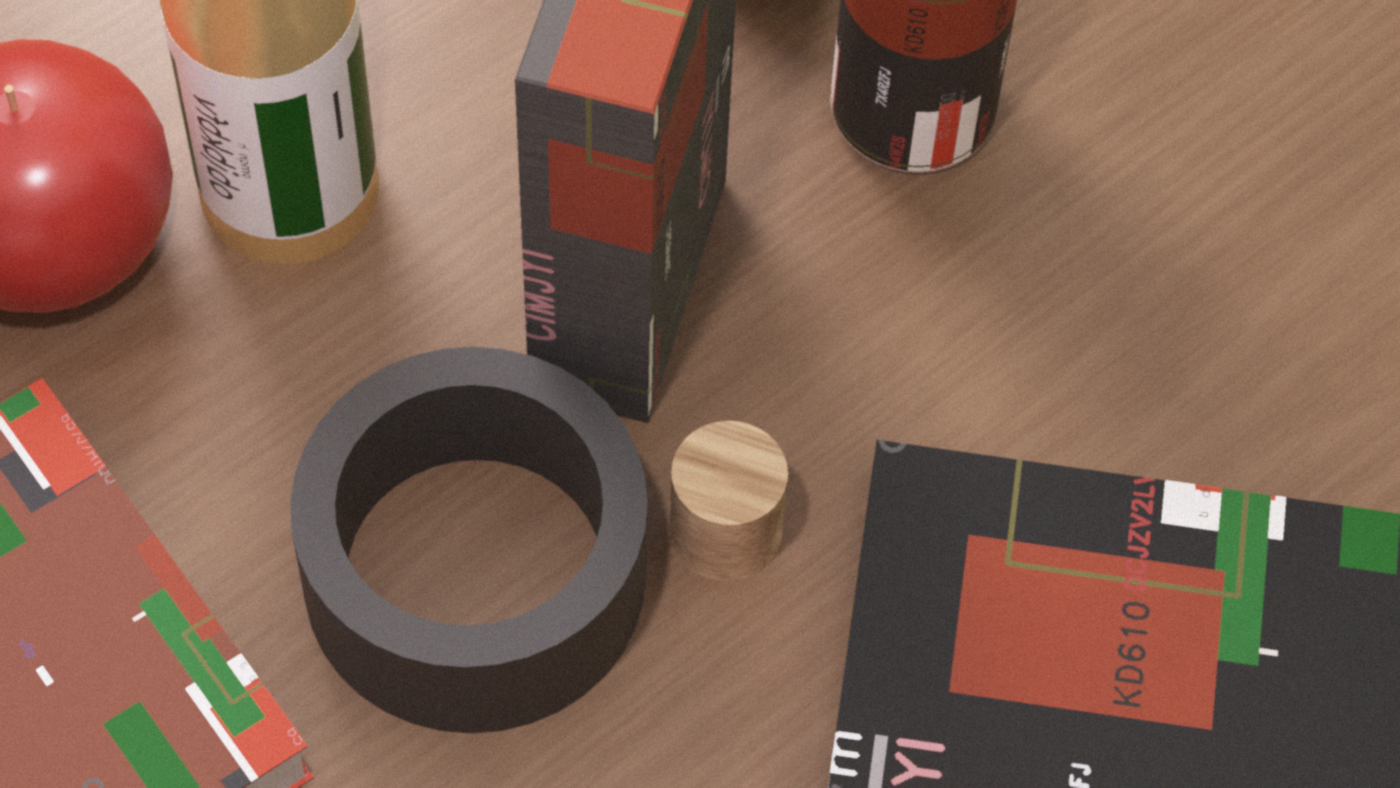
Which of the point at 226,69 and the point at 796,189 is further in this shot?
the point at 796,189

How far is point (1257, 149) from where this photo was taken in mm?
1094

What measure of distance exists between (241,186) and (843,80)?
188 millimetres

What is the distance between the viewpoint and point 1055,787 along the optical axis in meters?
0.975

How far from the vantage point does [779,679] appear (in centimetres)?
100.5

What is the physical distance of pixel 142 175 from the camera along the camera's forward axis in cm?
101.5

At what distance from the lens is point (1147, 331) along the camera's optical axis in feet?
3.485

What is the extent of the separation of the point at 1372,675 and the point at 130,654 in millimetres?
356

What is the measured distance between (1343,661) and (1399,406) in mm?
97

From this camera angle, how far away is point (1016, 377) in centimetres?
105.4

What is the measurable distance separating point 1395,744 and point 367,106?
356 mm

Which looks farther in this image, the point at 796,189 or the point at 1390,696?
the point at 796,189

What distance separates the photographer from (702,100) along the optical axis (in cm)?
97.8

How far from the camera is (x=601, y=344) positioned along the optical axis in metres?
1.007

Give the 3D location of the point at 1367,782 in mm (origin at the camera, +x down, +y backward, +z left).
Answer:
(110, -977, -190)

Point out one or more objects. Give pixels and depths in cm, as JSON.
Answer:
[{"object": "box", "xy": [619, 181], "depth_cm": 92.4}]

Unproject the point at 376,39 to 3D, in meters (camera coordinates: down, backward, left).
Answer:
(-0.114, -1.106, 0.104)
